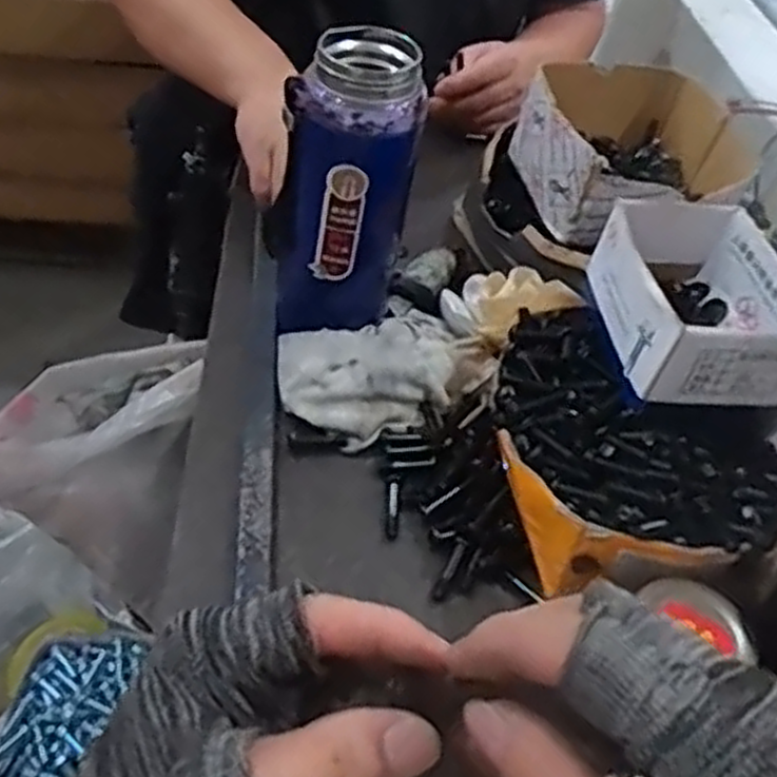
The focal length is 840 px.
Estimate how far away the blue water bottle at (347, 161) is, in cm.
54.8
